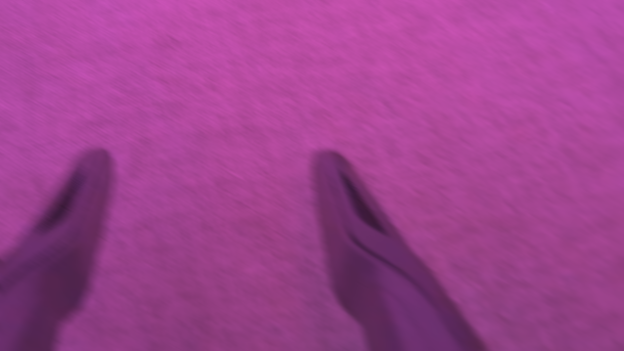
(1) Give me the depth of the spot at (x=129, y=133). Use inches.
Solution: About 4.9 inches from the camera.
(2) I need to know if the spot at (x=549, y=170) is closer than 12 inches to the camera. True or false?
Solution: true
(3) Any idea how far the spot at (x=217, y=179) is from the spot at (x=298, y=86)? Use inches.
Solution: Best guess: 1.3 inches.
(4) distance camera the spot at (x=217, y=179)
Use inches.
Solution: The depth is 4.7 inches.
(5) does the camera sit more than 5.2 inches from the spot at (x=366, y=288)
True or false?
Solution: false
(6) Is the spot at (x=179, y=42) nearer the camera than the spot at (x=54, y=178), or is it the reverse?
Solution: The spot at (x=54, y=178).
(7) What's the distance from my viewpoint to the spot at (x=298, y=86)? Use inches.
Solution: Around 5.3 inches.
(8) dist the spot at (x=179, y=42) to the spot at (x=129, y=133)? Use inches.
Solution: About 1.3 inches apart.
